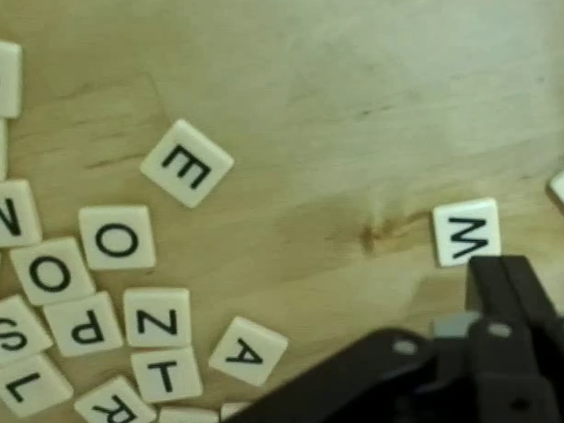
The estimated depth of the spot at (60, 6) from the camera is 18cm.
Seen from the camera, the spot at (326, 85) lies at a depth of 18cm.
The distance between the lens and the spot at (109, 326) is 21cm.
From the lens, the spot at (450, 132) is about 19cm away.
The spot at (60, 6) and the spot at (109, 326) sit about 9cm from each other.
